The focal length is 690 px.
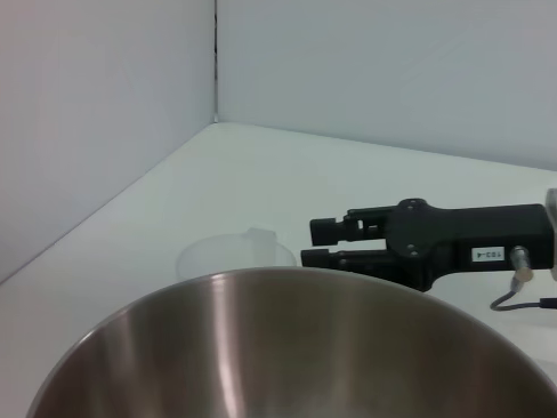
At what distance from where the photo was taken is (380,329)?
37.8cm

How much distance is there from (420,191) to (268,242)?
178 millimetres

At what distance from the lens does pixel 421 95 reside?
738 millimetres

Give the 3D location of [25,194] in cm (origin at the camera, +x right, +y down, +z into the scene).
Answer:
(-18.9, -1.1, 51.5)

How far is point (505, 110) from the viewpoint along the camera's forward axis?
717mm

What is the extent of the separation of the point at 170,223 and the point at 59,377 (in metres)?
0.308

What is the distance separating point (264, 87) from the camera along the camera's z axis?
0.797 m

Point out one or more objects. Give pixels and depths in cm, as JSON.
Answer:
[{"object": "cup", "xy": [233, 258], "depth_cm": 55.4}]

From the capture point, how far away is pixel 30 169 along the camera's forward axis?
1.691 feet

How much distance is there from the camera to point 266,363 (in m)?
0.389

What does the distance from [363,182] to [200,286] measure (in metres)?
0.349

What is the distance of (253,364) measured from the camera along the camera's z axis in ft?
1.270

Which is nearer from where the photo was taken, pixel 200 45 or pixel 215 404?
pixel 215 404

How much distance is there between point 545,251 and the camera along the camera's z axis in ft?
1.331

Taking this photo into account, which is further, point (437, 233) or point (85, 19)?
point (85, 19)

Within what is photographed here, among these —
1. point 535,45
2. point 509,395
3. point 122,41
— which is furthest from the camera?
point 535,45

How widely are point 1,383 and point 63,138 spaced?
0.208 m

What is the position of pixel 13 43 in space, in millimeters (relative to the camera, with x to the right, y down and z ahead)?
(-180, -112, 473)
